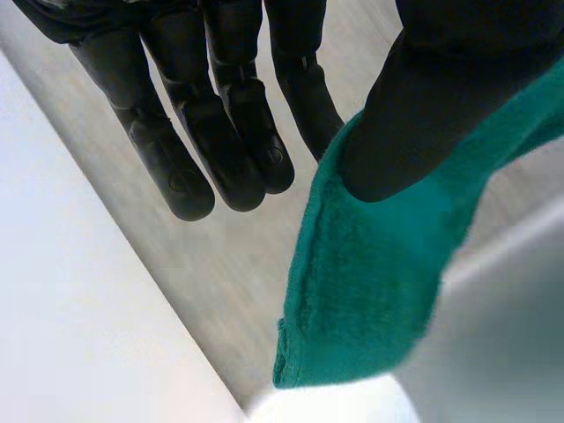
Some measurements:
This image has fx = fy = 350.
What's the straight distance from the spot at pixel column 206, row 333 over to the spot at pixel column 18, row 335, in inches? Straight line: 11.6 in.
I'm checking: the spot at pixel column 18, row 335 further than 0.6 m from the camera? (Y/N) N
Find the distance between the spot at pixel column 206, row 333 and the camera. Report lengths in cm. Its depth is about 60.2 cm.
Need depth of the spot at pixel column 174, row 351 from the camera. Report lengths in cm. The depth is 53.5 cm.
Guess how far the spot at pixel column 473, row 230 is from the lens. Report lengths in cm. About 56.3 cm.
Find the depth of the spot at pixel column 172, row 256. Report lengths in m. The spot at pixel column 172, row 256 sits about 0.604 m away.
